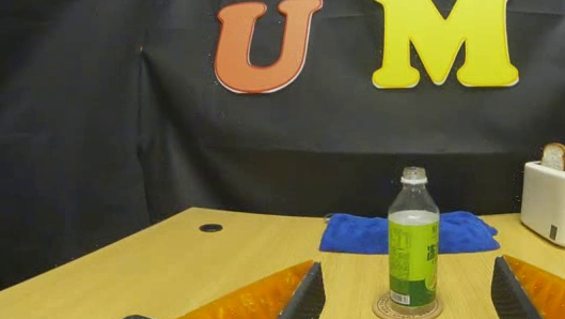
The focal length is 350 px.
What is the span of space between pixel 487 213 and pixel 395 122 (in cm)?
32.6

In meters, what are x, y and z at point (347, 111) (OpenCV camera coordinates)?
(0.140, -0.117, 0.718)

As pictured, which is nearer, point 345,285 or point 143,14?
point 345,285

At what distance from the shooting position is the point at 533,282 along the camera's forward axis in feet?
0.320

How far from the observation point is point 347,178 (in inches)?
29.10

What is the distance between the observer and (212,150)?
0.847 m

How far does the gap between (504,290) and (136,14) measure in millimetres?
1045

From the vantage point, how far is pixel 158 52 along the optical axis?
0.871m

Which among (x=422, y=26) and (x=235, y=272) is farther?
(x=422, y=26)

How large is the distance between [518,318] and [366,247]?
499 mm

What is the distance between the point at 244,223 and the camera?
746 millimetres

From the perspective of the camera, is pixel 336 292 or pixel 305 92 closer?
pixel 336 292

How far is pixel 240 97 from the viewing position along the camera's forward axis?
80.7 cm

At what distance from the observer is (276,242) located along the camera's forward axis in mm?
633

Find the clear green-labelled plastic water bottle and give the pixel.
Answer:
[413, 245]

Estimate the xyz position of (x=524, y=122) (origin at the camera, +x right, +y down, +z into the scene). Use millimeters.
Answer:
(507, -82, 575)

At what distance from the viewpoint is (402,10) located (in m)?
0.649

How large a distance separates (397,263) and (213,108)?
634 millimetres
